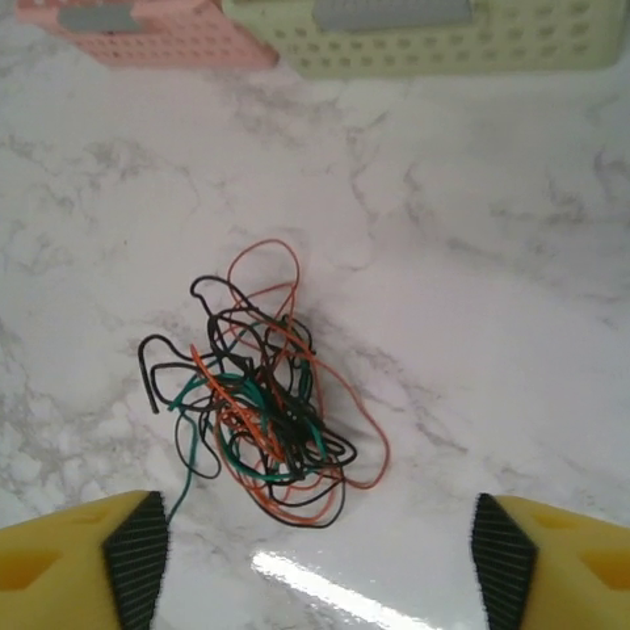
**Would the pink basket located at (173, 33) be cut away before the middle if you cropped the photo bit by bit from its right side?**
No.

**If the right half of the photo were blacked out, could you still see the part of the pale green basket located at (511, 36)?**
No.

